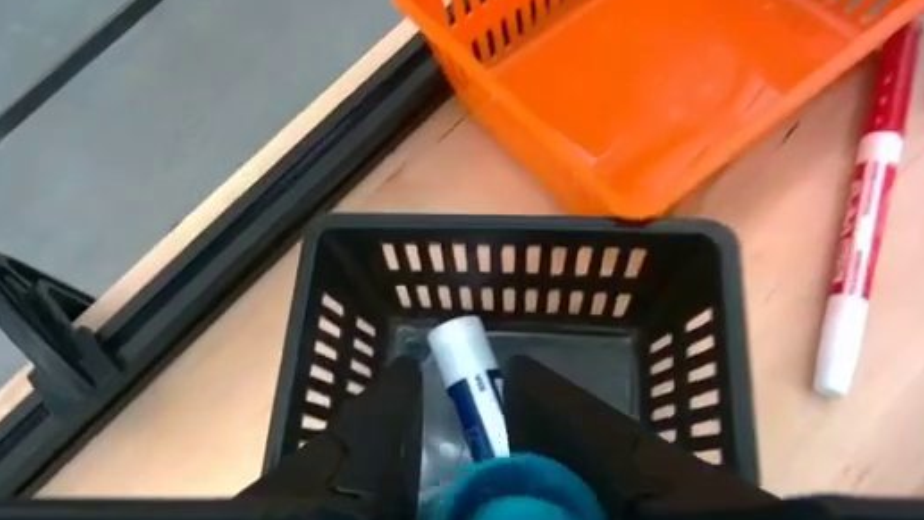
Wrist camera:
To set a sponge in the opposite half of the image from the red marker at (x=882, y=143), should the robot put it in the right or left half?
Left

If you guide a person sharing the camera's view toward the black slotted plastic bin at (x=608, y=297) by clock directions, with 12 straight ahead, is it closer to 9 o'clock or 3 o'clock?
3 o'clock

